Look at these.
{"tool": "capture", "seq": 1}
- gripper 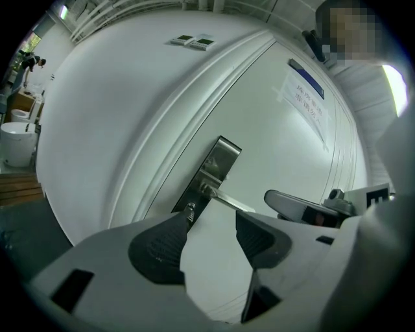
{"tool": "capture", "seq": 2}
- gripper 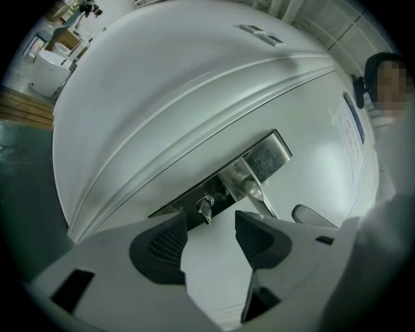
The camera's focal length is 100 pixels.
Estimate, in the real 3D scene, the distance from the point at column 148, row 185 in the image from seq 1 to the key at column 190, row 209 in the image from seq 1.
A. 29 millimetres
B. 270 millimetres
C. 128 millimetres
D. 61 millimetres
C

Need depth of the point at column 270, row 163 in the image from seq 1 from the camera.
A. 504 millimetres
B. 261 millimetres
B

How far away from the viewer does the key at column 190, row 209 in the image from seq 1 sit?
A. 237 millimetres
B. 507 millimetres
A

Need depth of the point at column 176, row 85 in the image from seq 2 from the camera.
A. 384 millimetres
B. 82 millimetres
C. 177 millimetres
C

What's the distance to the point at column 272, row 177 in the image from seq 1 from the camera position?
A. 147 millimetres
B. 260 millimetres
B

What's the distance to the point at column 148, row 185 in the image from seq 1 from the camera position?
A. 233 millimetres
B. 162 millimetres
A

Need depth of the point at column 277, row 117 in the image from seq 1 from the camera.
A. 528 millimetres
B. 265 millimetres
B

